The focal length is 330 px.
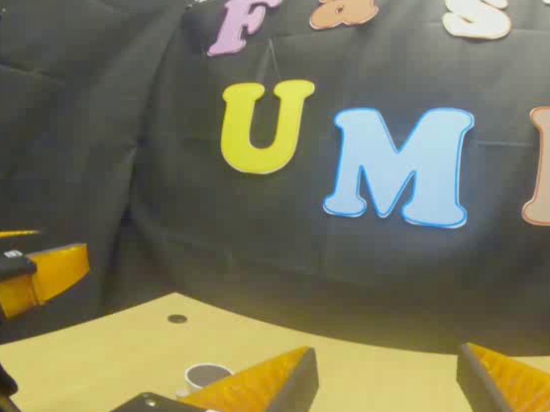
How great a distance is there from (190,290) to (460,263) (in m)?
0.84

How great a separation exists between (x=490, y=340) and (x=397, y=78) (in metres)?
0.77

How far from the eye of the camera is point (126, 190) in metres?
1.15

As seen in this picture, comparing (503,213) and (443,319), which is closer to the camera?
(503,213)

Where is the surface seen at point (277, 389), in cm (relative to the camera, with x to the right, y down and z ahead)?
(-0.6, 8.1, 10.7)

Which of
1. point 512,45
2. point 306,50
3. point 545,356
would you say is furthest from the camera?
point 306,50

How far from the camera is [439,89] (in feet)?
2.08

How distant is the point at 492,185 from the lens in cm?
55.2

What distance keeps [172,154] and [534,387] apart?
1144mm

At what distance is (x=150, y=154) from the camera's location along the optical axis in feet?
3.73

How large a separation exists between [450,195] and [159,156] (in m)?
0.97

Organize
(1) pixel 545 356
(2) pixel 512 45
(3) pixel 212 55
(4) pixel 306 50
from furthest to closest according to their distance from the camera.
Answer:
1. (3) pixel 212 55
2. (4) pixel 306 50
3. (2) pixel 512 45
4. (1) pixel 545 356

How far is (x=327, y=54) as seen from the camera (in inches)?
32.09

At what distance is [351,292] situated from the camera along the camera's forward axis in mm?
747

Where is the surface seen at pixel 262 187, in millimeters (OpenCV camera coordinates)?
(-38, -57, 896)

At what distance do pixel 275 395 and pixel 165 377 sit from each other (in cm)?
55.7

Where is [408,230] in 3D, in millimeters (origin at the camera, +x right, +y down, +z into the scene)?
(297, 63, 663)

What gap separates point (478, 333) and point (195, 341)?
2.185 ft

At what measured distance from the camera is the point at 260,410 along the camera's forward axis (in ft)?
0.30

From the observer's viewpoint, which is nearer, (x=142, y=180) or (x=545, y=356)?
(x=545, y=356)

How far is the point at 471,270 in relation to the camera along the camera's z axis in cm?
57.7

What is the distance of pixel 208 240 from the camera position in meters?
0.99

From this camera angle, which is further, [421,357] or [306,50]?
[306,50]
